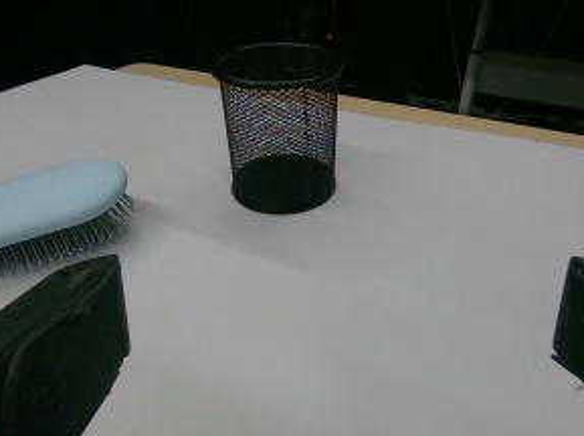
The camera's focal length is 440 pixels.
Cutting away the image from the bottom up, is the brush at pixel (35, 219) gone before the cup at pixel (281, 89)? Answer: Yes.
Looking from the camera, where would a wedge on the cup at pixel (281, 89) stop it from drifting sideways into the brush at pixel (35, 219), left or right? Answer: Left.
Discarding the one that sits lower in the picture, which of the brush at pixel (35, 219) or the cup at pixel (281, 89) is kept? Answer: The cup.
